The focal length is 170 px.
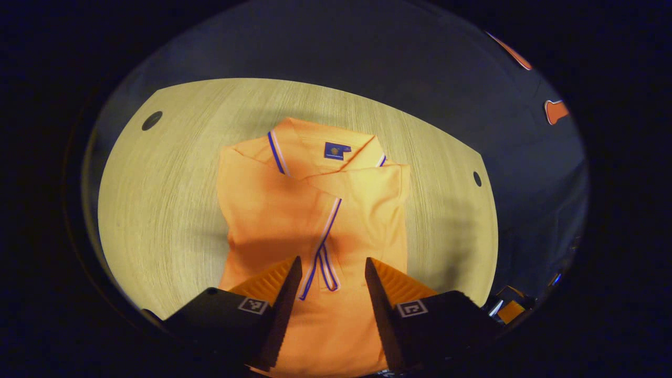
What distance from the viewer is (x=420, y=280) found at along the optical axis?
0.708ft

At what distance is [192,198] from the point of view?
15.8 centimetres

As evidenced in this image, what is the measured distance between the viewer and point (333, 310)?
162mm

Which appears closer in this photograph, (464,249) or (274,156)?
(274,156)

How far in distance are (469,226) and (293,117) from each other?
17.76 inches

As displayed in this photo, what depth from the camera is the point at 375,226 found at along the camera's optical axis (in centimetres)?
21.4

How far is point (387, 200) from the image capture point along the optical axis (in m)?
0.232

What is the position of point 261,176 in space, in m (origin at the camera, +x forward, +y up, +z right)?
(0.190, 0.023, -0.092)

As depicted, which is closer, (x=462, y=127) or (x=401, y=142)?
(x=401, y=142)

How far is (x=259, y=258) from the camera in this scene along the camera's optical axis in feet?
0.527

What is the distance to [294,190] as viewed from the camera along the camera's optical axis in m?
0.197

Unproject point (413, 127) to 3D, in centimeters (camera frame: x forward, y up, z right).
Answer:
(33.8, 17.4, 18.0)

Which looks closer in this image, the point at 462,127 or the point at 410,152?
the point at 410,152

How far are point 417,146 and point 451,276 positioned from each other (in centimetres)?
32.1

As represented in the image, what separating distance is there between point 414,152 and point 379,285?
293 mm

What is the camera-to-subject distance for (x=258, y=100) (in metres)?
0.237

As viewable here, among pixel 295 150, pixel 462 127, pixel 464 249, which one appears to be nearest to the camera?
pixel 295 150

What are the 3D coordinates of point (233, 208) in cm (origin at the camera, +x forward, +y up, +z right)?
(16.9, -2.1, -12.0)

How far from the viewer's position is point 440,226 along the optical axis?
0.863 ft

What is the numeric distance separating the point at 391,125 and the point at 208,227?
375mm

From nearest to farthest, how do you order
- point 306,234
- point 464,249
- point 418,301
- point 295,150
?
point 418,301, point 306,234, point 295,150, point 464,249

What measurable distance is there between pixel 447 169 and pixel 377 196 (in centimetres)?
23.4

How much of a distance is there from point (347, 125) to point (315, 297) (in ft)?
0.991
